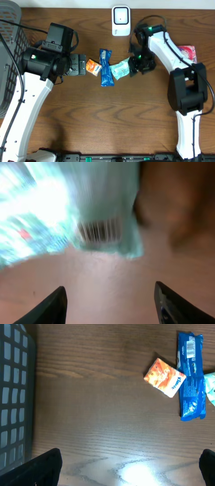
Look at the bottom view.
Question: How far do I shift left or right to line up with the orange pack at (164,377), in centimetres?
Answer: right by 7.2

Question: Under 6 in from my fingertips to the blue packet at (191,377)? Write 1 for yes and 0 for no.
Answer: 0

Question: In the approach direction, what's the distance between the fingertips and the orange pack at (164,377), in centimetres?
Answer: 22.3

